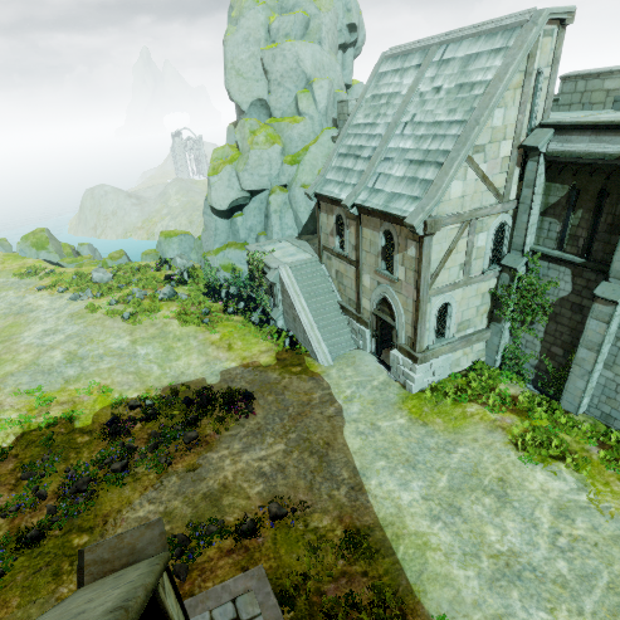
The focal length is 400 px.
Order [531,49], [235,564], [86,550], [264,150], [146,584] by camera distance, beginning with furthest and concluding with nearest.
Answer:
[264,150], [531,49], [235,564], [86,550], [146,584]

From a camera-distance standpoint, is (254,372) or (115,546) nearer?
(115,546)

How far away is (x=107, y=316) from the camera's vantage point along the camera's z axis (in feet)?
80.4

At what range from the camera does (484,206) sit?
52.7ft

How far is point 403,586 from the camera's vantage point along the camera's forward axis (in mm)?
10884

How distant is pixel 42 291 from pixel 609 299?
3403 cm

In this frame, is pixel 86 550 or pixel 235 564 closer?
pixel 86 550

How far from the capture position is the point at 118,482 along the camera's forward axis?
14250 mm

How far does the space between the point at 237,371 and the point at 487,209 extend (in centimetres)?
1329

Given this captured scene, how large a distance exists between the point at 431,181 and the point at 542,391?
9.88m

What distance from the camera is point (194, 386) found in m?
19.5

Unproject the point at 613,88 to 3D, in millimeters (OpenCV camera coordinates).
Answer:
(11291, -8300, 16515)

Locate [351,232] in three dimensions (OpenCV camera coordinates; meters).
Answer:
(1.89, -3.72, 19.75)

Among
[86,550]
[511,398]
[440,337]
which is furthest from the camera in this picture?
[440,337]

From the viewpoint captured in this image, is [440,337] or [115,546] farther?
[440,337]

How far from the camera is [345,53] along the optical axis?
143ft

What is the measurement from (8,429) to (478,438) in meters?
19.2

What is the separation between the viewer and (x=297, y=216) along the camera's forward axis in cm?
2723

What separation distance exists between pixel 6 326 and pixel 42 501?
1548 cm

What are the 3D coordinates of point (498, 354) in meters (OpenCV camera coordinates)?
(8.28, 1.99, 18.68)

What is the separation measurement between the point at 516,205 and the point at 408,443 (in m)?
10.2

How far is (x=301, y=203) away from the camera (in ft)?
87.9

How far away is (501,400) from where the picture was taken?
16.8m
